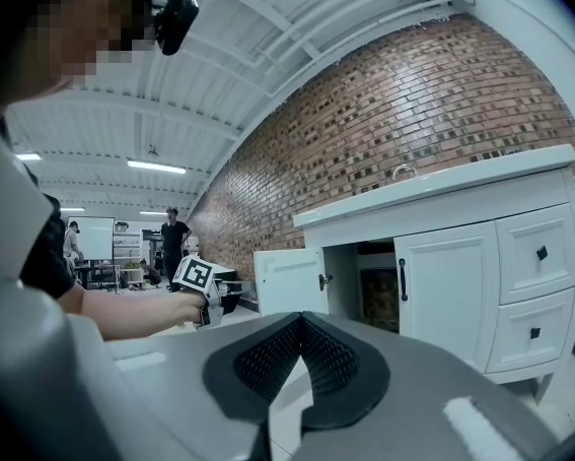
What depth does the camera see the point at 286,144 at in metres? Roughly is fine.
1.4 m
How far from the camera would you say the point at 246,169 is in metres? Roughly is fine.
2.0 m
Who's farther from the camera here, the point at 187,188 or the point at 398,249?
The point at 187,188
